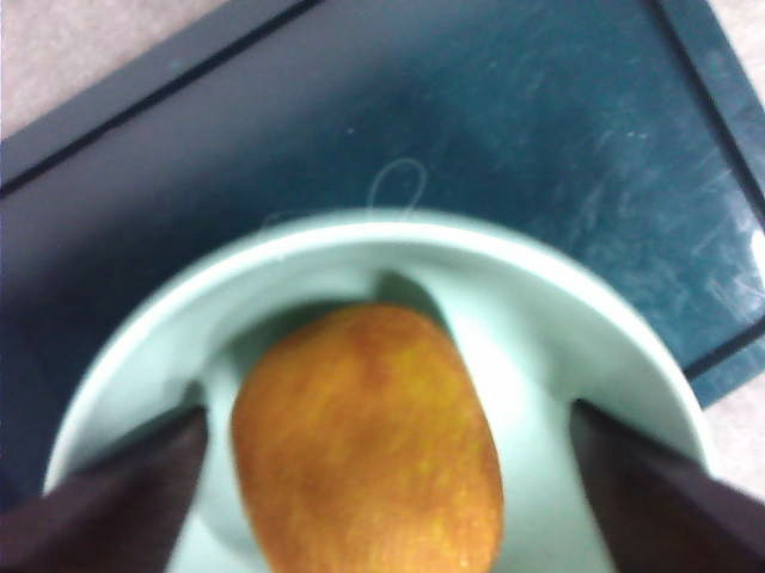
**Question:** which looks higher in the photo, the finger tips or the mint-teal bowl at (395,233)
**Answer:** the mint-teal bowl at (395,233)

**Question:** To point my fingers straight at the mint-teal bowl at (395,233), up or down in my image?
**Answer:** up

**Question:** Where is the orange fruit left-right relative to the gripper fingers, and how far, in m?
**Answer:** 0.006 to the left

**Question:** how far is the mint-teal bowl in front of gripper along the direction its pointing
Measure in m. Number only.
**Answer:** 0.015

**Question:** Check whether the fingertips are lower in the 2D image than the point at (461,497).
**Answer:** no

